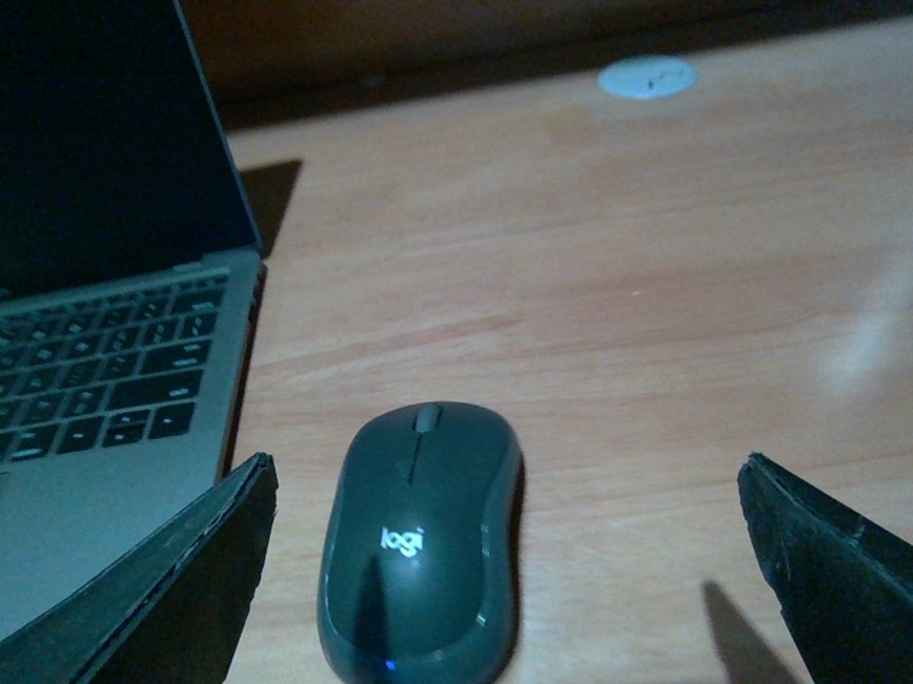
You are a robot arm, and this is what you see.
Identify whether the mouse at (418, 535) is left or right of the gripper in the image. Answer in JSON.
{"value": "left"}
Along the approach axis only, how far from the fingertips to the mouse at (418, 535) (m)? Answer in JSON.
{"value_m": 0.040}
